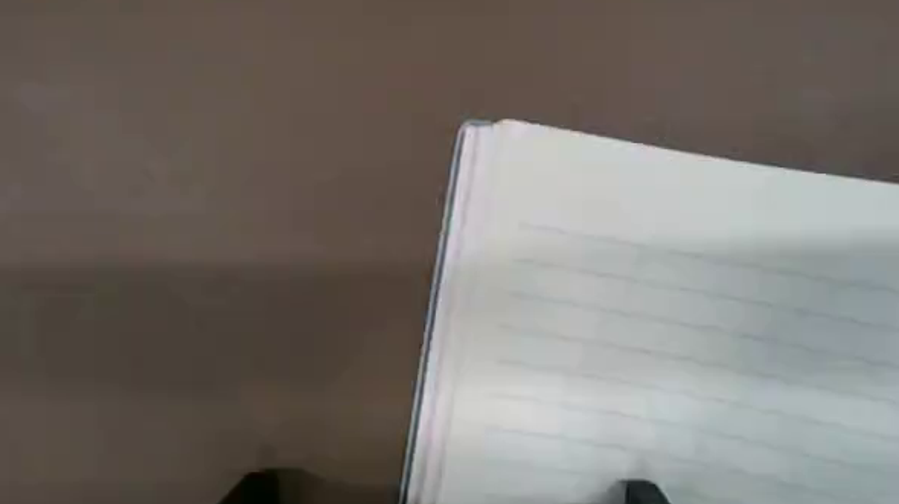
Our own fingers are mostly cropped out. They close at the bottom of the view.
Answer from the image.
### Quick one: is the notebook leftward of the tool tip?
No

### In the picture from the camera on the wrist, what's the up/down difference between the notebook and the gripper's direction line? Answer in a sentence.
In the eye-in-hand camera, the up/down gap between the gripper's aim and the notebook is 4.3 cm up.

